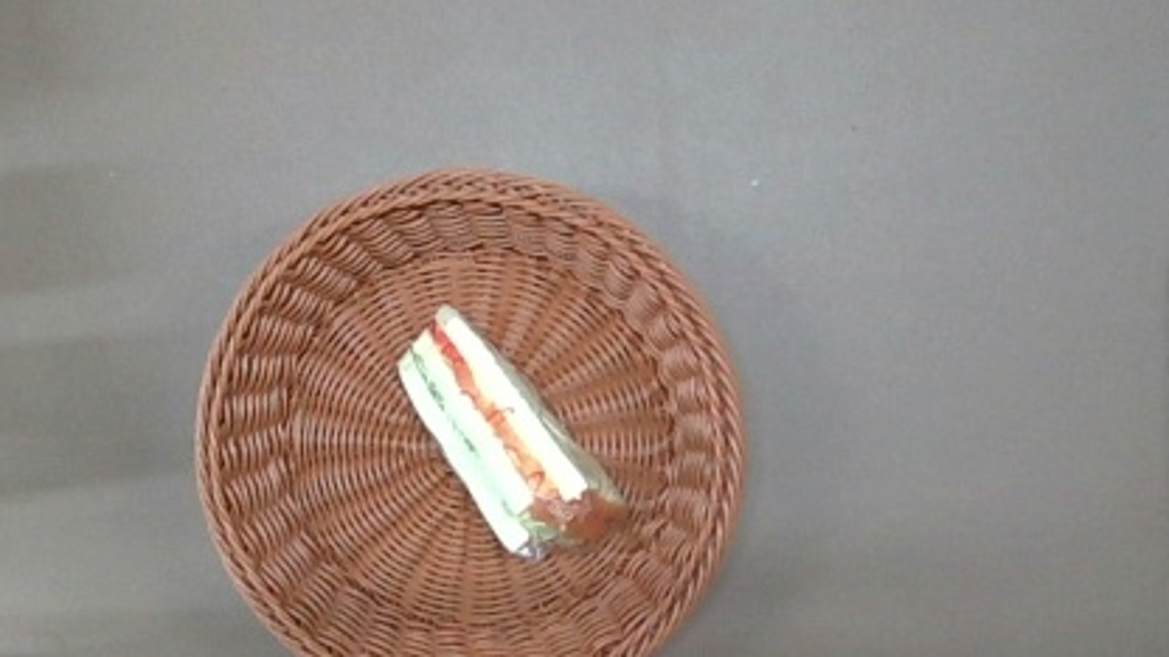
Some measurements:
Suppose the sandwich gets the label 'larger item' and the round reddish-brown wicker basket located at <355, 546> gets 'smaller item'. Is that labeling mistaken? -> yes
If you resized a life-size image of the sandwich to match the actual dimensions of the round reddish-brown wicker basket located at <355, 546>, would you be shrinking it? -> no
